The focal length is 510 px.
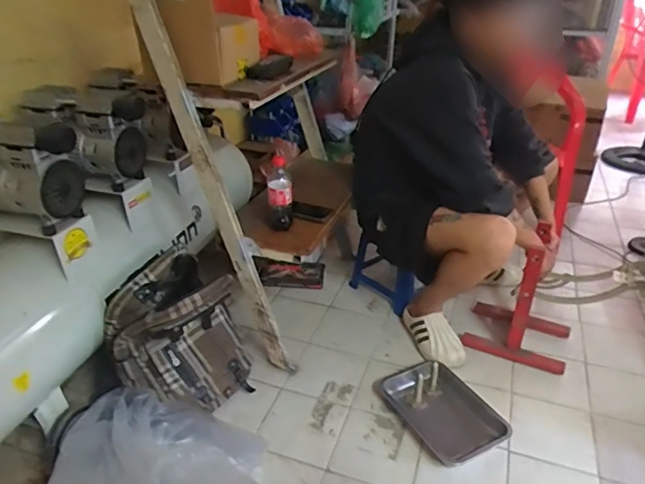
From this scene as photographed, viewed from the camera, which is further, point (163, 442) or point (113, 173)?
point (113, 173)

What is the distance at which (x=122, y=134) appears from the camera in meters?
1.126

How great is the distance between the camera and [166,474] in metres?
0.867

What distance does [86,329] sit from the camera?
1.089m

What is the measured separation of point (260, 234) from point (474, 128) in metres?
0.590

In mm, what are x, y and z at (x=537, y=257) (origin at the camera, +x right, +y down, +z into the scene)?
(554, 39, 1309)

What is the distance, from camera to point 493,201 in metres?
1.210

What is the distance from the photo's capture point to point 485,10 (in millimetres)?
1185

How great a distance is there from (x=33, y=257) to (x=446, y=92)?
3.240 ft

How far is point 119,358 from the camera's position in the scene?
44.99 inches

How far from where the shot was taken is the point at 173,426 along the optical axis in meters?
1.025

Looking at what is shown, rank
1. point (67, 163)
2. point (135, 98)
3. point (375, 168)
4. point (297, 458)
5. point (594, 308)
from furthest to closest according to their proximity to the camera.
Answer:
point (594, 308), point (375, 168), point (297, 458), point (135, 98), point (67, 163)

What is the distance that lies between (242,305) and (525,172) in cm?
93.6

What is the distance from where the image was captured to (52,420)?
3.558ft

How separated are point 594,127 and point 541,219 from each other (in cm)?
90.5

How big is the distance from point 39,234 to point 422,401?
0.984 m

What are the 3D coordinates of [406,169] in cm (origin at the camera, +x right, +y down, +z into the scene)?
(21.8, -18.9, 132.2)

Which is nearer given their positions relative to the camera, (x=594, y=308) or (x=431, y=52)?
(x=431, y=52)

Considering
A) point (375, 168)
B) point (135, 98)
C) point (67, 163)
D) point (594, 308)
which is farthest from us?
point (594, 308)

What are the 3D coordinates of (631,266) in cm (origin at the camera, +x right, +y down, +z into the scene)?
(84.5, 6.6, 139.4)

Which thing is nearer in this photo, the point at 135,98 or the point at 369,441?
the point at 135,98

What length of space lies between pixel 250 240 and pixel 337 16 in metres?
1.440

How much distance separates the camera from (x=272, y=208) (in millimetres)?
1282
